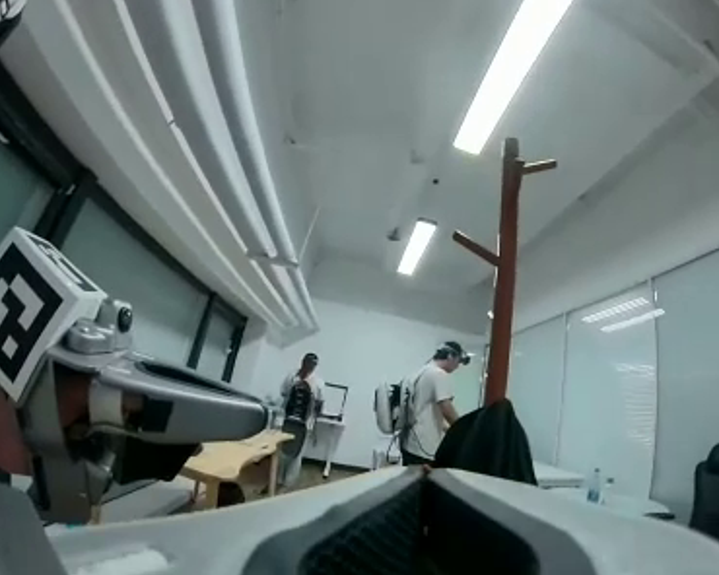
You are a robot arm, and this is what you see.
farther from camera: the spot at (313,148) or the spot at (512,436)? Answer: spot at (313,148)
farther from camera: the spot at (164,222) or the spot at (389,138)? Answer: spot at (389,138)
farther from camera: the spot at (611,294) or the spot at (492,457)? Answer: spot at (611,294)
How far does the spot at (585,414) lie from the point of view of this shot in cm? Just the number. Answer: 194
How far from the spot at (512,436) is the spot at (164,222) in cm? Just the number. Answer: 193
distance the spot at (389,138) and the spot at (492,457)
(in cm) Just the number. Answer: 266
